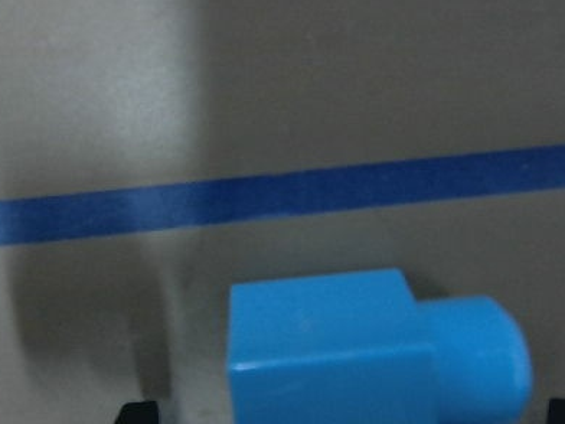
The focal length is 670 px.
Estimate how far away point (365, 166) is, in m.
0.144
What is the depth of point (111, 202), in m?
0.142
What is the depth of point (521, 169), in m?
0.146
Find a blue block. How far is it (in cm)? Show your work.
Position in the image: (369, 392)
Edges: (232, 392), (528, 392)
Size in pixels = 528 − 232 = 296 px
Real size ≈ 5.7 cm
Distance from the camera = focal length × real size ÷ size in pixels = 670 × 5.7 ÷ 296 = 12.9 cm
